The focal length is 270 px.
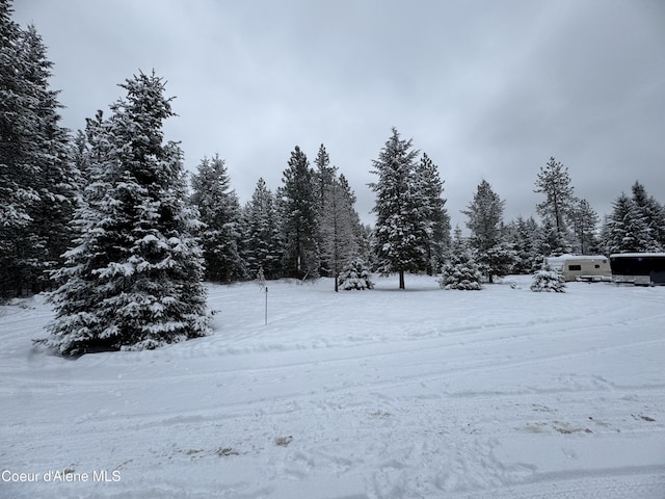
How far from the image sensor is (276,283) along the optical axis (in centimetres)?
2638

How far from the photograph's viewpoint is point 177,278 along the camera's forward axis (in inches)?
316

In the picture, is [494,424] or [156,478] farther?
[494,424]

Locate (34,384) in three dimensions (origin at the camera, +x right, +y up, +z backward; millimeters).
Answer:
(-5414, -2447, -4988)

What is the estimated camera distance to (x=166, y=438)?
319 cm

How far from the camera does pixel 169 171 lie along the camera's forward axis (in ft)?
26.0

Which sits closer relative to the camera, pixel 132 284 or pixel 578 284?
pixel 132 284

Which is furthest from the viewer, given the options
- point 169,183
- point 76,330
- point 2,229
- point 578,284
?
point 578,284

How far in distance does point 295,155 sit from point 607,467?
2818 cm

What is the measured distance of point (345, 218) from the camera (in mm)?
22188

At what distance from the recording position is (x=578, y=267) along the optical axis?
25.6 m

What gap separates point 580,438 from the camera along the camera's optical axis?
2.84 m

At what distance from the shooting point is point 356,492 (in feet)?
7.40

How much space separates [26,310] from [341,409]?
1728 centimetres

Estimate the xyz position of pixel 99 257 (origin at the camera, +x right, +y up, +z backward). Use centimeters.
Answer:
(-622, -21, -731)

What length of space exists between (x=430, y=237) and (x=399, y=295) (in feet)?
22.4

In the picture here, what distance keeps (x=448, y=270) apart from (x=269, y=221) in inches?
729

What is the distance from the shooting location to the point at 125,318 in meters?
6.92

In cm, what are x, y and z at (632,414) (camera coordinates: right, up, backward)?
(357, -196, -327)

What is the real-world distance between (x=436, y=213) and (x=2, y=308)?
3299 cm

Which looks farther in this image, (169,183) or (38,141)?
(38,141)

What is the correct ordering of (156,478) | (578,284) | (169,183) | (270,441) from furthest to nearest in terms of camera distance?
(578,284)
(169,183)
(270,441)
(156,478)

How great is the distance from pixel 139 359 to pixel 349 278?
17780 millimetres
